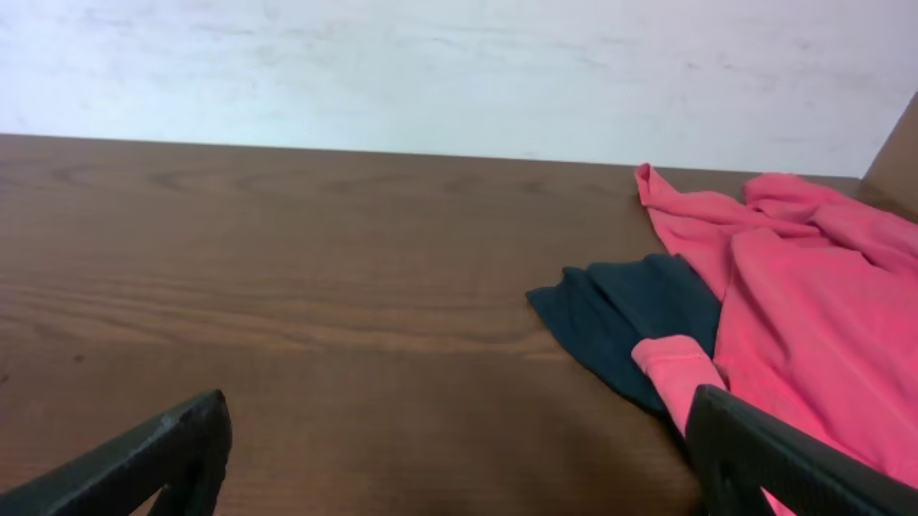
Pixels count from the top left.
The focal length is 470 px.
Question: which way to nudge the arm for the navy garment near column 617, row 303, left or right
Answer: Right.

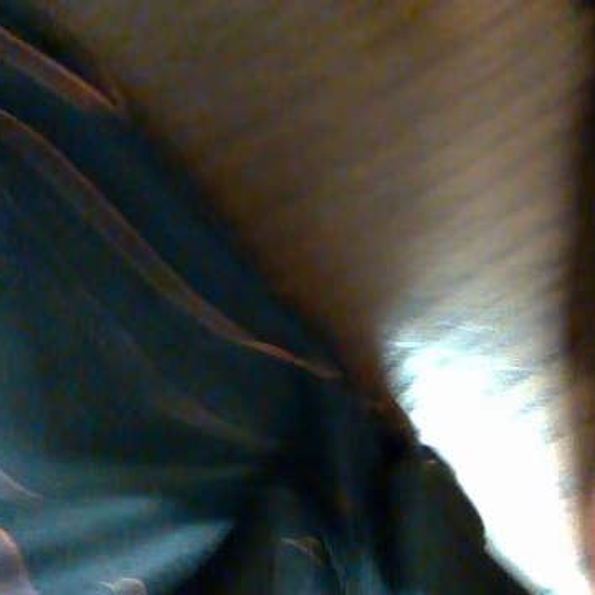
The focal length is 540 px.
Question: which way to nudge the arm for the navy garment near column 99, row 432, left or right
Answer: Left.

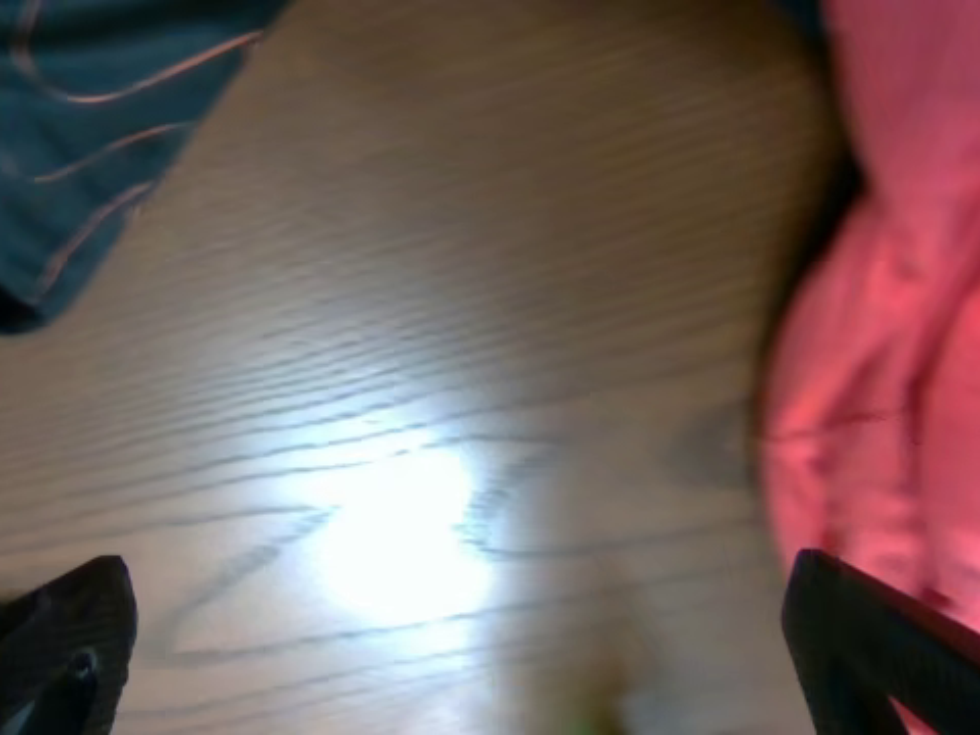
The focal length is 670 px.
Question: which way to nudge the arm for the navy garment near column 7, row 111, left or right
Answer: Left.

